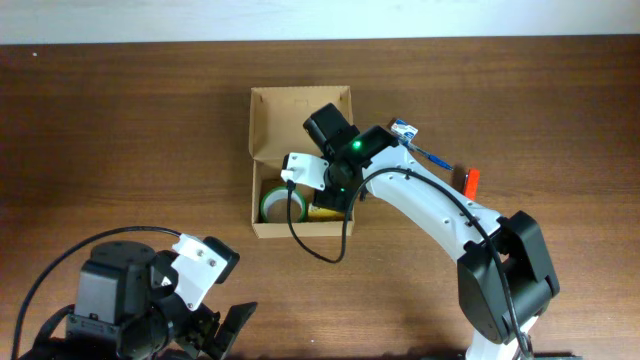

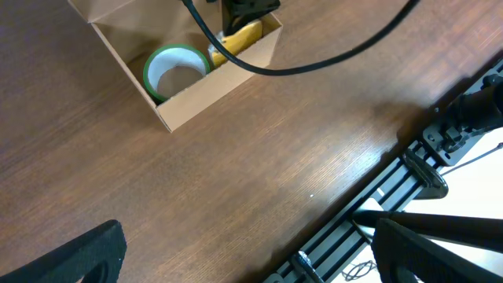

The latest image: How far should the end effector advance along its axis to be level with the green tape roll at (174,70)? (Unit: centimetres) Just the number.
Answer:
33.8
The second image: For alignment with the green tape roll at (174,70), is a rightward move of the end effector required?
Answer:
Nope
